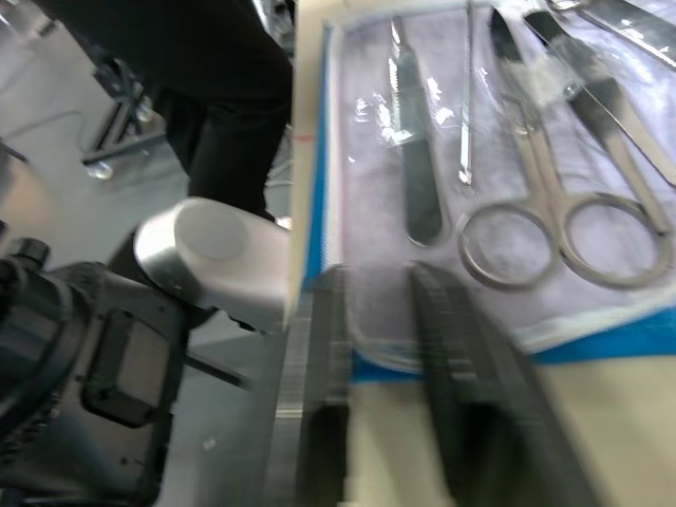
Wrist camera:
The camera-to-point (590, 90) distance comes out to 123 mm.
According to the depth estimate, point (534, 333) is 90 mm from the camera.
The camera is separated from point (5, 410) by 170 mm.
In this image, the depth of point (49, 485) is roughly 177 mm.
